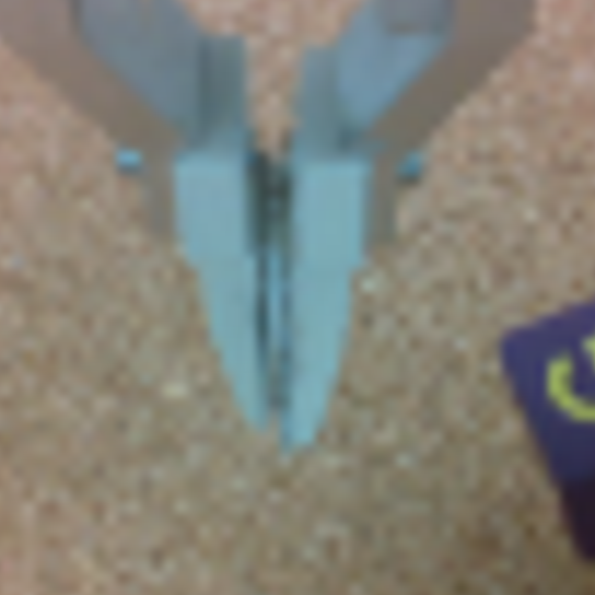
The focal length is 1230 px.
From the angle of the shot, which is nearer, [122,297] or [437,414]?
[437,414]

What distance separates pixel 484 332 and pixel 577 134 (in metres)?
0.059

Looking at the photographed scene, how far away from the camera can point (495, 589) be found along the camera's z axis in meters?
0.240

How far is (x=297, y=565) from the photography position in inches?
10.11

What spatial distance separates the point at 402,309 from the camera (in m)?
0.286

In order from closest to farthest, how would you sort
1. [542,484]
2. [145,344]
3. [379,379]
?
[542,484]
[379,379]
[145,344]

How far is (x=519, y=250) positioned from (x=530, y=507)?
6.5 centimetres

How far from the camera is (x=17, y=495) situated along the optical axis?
29.1 cm

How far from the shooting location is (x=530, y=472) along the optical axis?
25.2 cm

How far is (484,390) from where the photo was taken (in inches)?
10.51

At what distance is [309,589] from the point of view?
0.830 ft

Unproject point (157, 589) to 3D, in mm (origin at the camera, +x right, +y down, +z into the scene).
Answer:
(-30, 64, 264)

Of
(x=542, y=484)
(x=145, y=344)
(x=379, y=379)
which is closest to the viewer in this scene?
(x=542, y=484)

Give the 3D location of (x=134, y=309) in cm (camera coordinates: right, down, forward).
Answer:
(-4.1, 0.3, 31.2)

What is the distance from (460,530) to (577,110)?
0.113m

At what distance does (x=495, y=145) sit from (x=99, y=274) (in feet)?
0.351

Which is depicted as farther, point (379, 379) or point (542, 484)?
point (379, 379)

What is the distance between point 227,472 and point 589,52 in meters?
0.140

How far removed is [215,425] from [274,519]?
0.098 feet

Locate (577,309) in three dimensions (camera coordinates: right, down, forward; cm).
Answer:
(5.2, 0.2, 22.9)

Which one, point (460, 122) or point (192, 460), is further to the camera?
point (460, 122)

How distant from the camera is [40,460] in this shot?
0.965ft

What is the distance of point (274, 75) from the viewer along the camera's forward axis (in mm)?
345
